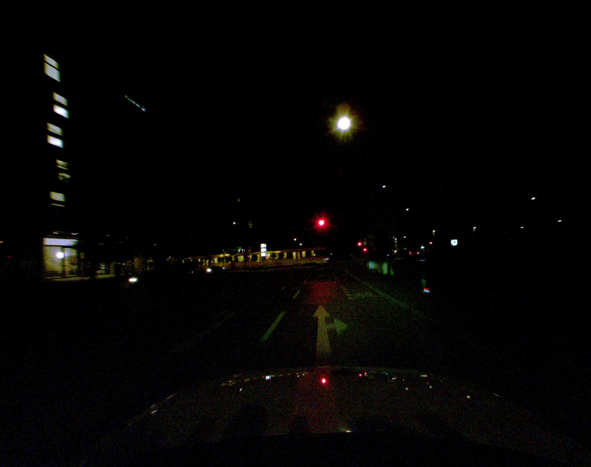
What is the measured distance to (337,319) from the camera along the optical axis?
275 inches

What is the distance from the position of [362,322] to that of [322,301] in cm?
335

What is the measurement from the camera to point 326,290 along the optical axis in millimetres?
13536

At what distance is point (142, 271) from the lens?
30.2 metres

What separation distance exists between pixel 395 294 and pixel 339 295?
222 centimetres

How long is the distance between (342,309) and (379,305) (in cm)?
129

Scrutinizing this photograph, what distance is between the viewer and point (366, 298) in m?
10.2

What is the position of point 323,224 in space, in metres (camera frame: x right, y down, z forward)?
(3.82, -1.08, 36.99)

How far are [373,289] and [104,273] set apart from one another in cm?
2937

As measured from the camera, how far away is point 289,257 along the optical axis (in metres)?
55.9

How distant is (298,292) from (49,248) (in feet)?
79.9

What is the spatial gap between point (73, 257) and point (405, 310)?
30.6 metres

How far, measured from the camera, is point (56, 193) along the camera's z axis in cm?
2737

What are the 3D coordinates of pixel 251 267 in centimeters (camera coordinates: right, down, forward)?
(-791, 652, 5720)

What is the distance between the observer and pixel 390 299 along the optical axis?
978 centimetres

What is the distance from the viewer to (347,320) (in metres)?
6.82

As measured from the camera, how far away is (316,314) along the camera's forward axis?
761 centimetres

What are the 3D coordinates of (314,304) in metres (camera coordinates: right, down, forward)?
(0.70, 2.29, 9.43)
